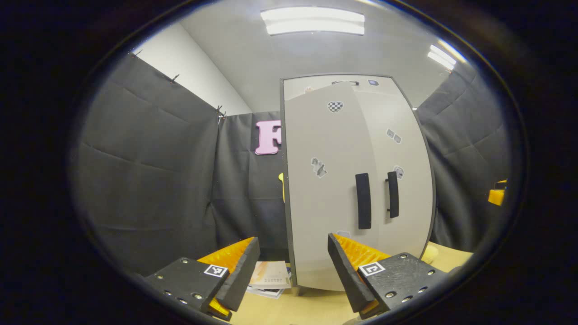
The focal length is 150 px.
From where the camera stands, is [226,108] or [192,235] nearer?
[192,235]

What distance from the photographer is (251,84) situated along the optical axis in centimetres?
211.1

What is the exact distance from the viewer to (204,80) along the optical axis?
136.6 centimetres

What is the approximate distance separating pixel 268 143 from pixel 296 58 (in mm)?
1649

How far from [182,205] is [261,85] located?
2.389 m

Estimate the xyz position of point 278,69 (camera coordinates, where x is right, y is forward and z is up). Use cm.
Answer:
(-16.5, 175.3, 164.4)

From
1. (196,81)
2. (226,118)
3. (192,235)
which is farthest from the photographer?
(196,81)

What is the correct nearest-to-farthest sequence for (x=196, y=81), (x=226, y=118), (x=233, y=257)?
(x=233, y=257) → (x=226, y=118) → (x=196, y=81)

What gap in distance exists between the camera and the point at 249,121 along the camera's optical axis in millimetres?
998

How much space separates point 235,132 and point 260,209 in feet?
2.170

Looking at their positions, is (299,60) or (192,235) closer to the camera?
(192,235)

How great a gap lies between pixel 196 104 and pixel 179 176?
0.689 m

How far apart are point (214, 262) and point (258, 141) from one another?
907mm

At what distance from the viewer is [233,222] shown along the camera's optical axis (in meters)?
0.776

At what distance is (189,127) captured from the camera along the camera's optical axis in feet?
2.762

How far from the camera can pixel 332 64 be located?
151.0 centimetres

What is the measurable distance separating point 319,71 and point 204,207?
7.711ft

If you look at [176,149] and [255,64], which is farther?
[255,64]

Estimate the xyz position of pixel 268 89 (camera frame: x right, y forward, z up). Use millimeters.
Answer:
(-378, 2283, 1551)

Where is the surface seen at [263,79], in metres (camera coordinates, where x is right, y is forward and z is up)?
(-0.424, 2.006, 1.618)

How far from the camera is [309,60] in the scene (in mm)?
1503

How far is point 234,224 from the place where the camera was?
2.533ft

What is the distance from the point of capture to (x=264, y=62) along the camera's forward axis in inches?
62.84
